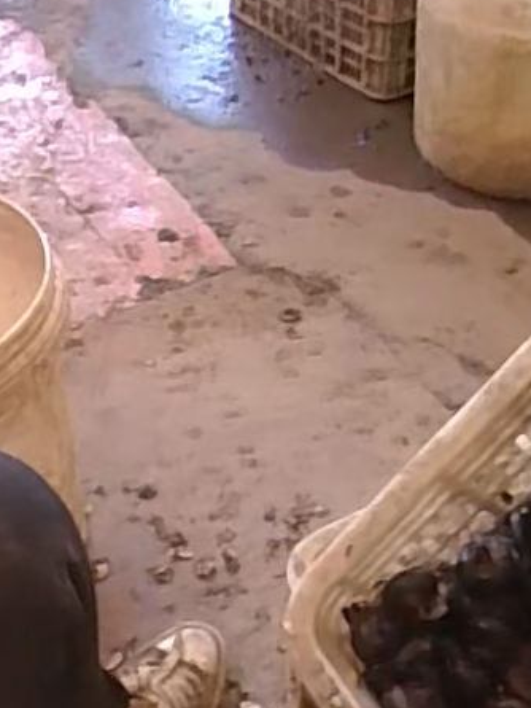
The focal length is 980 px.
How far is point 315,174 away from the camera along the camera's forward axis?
5.378 feet

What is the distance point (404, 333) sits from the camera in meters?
1.341

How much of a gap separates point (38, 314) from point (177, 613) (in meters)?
0.374

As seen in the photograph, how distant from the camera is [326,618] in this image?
57.2cm

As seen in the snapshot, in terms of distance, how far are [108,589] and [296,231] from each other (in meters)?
0.697

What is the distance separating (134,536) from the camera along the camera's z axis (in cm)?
107.7

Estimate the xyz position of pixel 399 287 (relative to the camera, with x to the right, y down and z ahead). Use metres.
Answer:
(0.195, -0.097, 1.411)

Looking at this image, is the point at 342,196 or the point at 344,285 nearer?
the point at 344,285

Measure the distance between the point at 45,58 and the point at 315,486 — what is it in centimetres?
116.5

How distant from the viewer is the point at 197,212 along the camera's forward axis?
1.566 meters

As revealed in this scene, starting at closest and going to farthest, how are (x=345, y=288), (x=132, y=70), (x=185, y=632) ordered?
(x=185, y=632) < (x=345, y=288) < (x=132, y=70)

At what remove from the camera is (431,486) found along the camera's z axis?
21.84 inches

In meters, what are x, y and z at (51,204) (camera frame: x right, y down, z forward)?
(-0.337, -0.236, 1.548)

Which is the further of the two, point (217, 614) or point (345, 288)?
point (345, 288)

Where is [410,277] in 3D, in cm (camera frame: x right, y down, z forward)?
(21.3, -11.2, 142.9)

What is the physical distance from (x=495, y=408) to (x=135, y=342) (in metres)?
0.822

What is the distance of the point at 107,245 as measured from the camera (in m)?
1.473

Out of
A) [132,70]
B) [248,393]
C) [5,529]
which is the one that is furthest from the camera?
[132,70]

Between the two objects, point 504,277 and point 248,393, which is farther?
point 504,277

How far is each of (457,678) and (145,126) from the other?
4.585 feet

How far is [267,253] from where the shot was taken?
148.1cm

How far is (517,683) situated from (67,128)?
54.67 inches

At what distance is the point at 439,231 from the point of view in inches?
59.25
